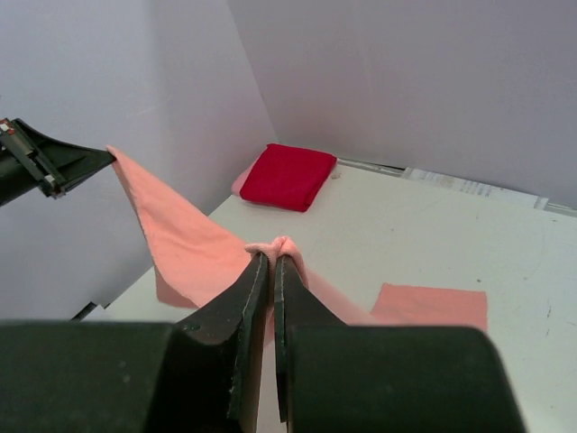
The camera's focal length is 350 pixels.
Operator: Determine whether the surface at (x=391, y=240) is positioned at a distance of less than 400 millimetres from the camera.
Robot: no
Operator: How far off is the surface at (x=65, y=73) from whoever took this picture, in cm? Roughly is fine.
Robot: Somewhere near 72 centimetres.
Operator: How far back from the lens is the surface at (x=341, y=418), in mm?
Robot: 28 millimetres or so.
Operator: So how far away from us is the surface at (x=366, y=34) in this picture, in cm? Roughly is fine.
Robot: 76 centimetres or so.
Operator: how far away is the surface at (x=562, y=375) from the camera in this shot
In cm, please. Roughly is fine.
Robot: The depth is 49 centimetres.
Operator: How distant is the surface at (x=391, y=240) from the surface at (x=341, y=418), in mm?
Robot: Around 771 millimetres.
